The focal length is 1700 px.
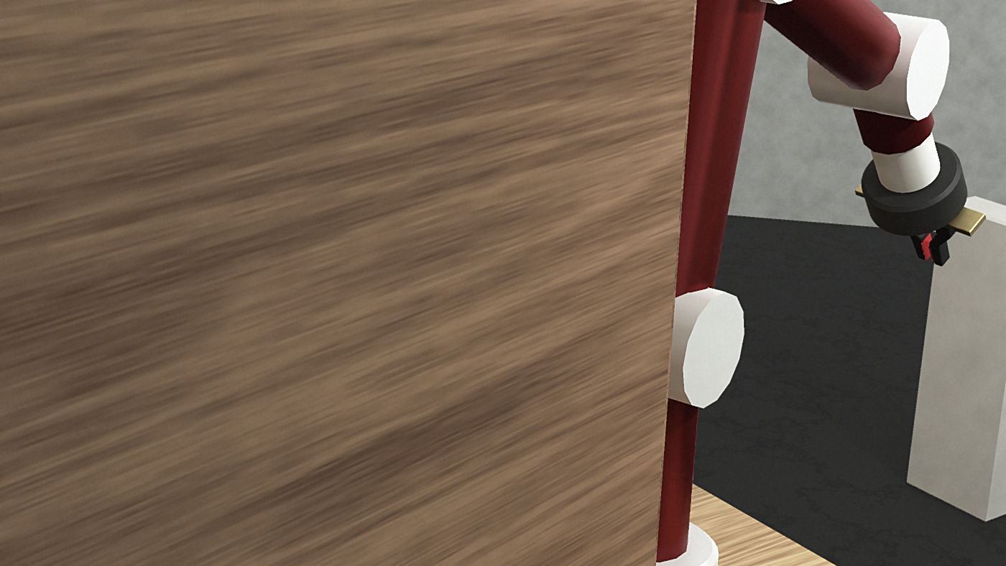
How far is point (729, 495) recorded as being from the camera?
106.74 inches

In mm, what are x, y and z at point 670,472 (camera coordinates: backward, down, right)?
(-1073, 120, 106)

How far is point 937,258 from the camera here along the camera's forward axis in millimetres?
1406

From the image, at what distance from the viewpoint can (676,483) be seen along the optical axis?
3.538 feet

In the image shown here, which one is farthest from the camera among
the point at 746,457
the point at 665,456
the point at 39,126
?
the point at 746,457

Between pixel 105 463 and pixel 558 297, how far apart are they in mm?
271

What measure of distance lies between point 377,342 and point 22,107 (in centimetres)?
21.4

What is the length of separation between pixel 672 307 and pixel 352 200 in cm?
27.0

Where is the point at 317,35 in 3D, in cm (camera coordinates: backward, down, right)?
(-64.5, -9.4, -7.1)

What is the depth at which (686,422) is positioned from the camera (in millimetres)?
1066

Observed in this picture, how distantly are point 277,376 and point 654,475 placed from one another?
0.32 m

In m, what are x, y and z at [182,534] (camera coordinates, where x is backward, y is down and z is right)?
(-0.651, 0.096, -0.123)

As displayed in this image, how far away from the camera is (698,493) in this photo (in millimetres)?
1267

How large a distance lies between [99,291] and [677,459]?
0.55 m

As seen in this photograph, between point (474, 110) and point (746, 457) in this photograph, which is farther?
point (746, 457)

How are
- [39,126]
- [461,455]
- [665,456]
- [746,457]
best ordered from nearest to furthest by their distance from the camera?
1. [39,126]
2. [461,455]
3. [665,456]
4. [746,457]

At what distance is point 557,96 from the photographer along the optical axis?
0.78 m

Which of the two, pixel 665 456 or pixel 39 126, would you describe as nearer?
pixel 39 126

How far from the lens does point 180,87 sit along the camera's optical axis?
59.8 centimetres

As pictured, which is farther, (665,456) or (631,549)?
(665,456)

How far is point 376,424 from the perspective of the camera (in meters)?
0.73

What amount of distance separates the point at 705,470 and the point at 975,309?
1.684 ft

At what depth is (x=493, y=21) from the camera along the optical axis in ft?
2.38
